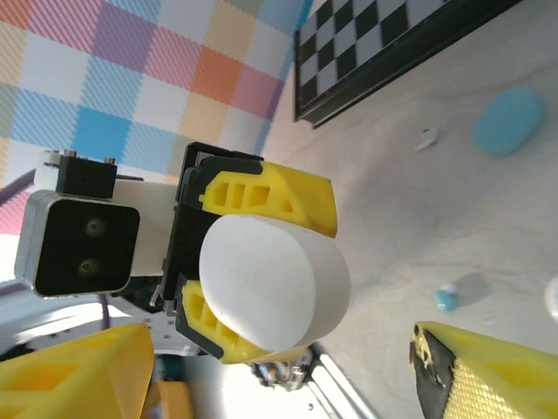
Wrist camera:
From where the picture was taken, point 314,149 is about 56.7 cm away.
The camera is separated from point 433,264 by 36.0 cm.
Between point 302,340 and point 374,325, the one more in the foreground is point 302,340.
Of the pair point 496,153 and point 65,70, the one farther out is point 65,70.
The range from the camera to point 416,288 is 37.1 cm.
